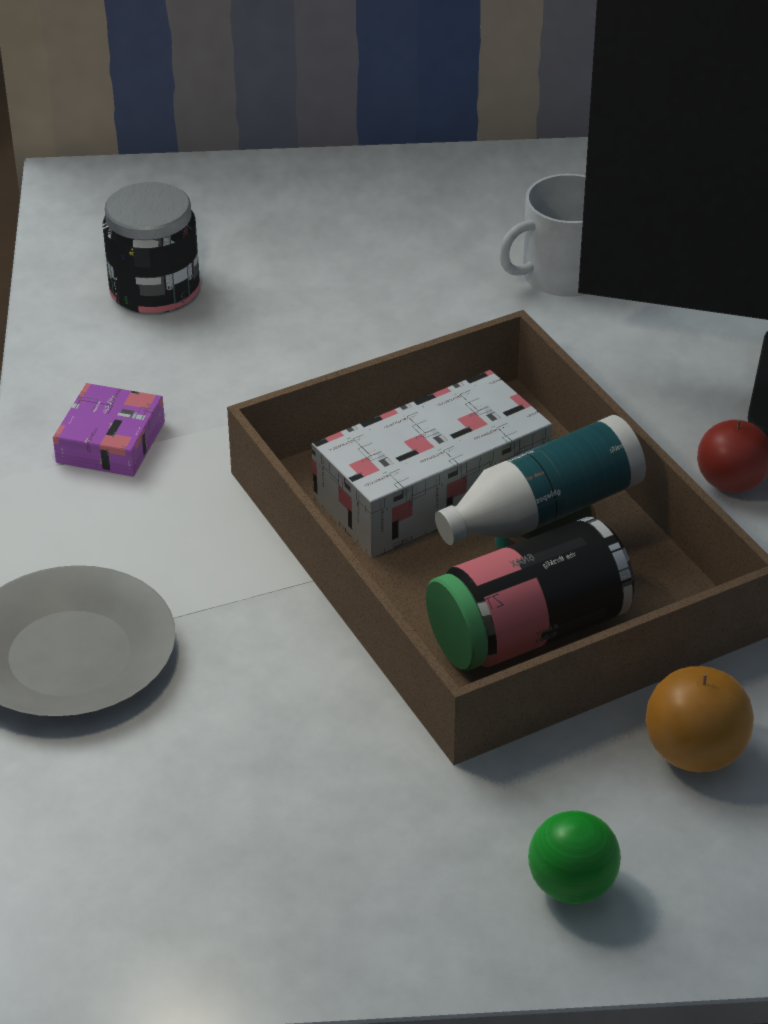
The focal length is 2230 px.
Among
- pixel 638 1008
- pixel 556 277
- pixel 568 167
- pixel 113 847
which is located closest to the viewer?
pixel 638 1008

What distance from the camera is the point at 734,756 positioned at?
1686 mm

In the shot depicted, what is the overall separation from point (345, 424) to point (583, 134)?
576mm

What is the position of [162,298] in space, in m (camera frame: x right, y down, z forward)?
(-0.214, -0.206, 2.153)

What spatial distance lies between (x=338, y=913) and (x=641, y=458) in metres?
0.485

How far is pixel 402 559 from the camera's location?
189.6 centimetres

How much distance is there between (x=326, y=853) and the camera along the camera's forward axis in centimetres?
165.6

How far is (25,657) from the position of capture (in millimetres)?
1807

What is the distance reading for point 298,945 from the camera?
159.2 cm

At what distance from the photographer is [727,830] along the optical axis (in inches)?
65.81

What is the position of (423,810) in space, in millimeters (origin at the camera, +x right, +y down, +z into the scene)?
(30, 226, 1688)

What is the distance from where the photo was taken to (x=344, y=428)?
6.603ft

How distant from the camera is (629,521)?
1.931 metres

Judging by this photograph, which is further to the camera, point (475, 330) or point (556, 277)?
point (556, 277)

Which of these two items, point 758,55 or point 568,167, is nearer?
point 758,55

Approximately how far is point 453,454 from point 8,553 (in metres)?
0.390

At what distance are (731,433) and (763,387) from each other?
0.146 m
